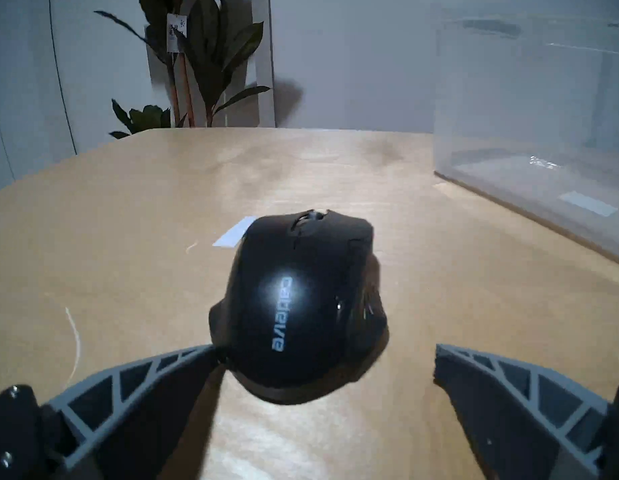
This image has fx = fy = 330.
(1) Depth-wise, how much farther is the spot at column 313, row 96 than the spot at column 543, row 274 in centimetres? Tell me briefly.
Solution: Depth difference is 128.7 cm.
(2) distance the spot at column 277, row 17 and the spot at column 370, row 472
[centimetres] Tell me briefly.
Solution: roughly 161.2 cm
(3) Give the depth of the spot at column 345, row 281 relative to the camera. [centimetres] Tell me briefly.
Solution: It's about 11.2 cm away.
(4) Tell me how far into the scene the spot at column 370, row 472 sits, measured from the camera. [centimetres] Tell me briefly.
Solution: Estimated at 8.5 cm.
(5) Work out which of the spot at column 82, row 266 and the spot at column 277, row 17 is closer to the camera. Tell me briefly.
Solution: The spot at column 82, row 266 sits closer.
